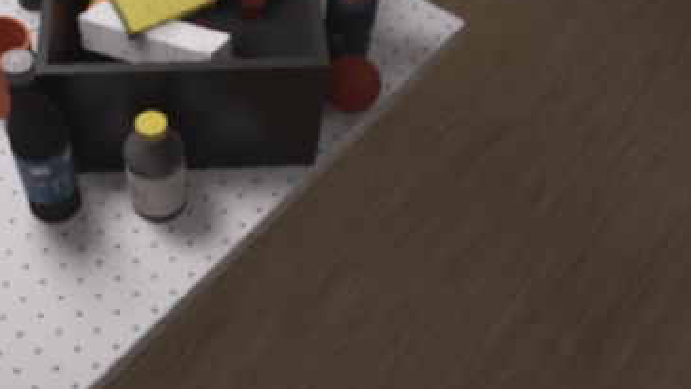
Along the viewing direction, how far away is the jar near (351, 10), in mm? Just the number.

1009

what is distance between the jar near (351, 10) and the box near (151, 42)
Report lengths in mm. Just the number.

238

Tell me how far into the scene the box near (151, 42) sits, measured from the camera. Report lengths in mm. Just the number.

933

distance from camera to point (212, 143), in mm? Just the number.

954

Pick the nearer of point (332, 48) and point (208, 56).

point (208, 56)

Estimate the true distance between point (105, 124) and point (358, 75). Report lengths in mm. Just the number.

302

